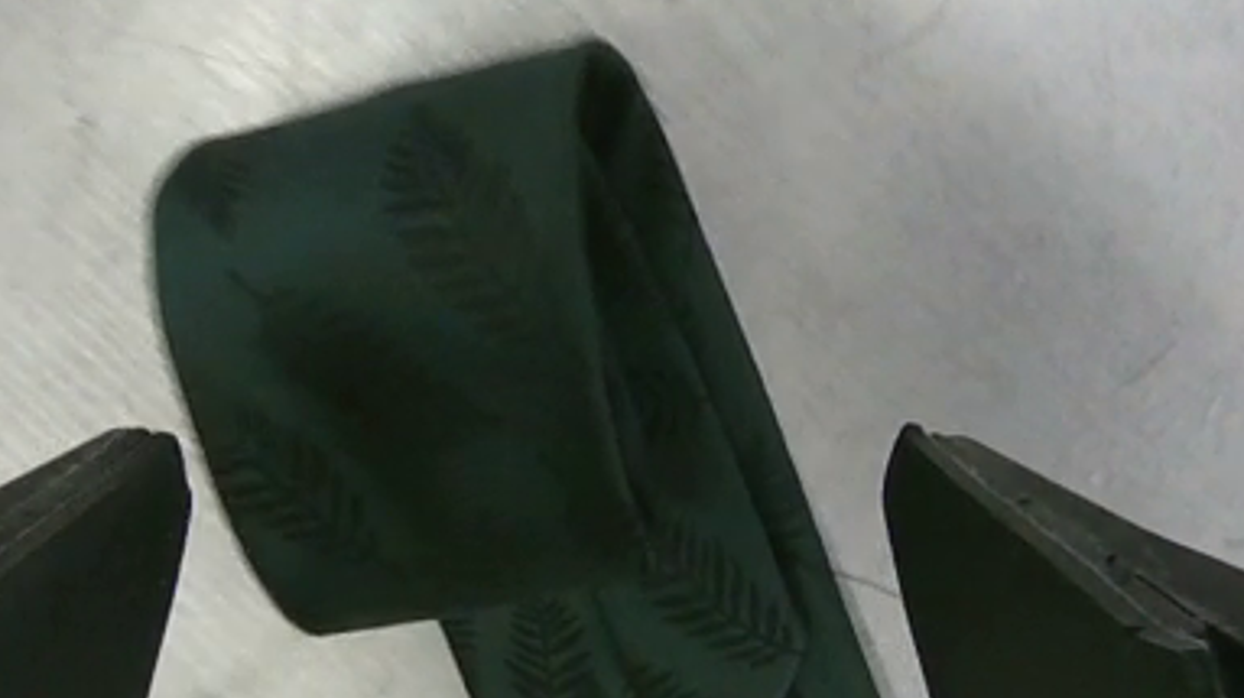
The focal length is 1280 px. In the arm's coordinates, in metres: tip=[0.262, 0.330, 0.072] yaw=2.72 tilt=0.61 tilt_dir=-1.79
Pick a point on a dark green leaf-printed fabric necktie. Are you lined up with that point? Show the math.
Dark green leaf-printed fabric necktie: at (466, 365)
Where the gripper would land if lowered vertically: (537, 372)
Error right in the picture ≈ -0.010 m
Error up in the picture ≈ 0.001 m
Picture right, in the arm's axes = (cos(yaw), sin(yaw)) = (cos(2.72), sin(2.72)) = (-0.912, 0.409)
Picture up, in the arm's axes = (-sin(yaw), cos(yaw)) = (-0.409, -0.912)
Move = error right × picture right + error up × picture up = -0.010 × (-0.912, 0.409) + 0.001 × (-0.409, -0.912) = (0.009, -0.005) m
Goal = tip + move = (0.262, 0.330) + (0.009, -0.005) = (0.271, 0.325) m
Distance to move = √(0.009² + (-0.005)²) = 0.010 m
Lined up (within 0.02 m)? 0.010 < 0.02, so yes
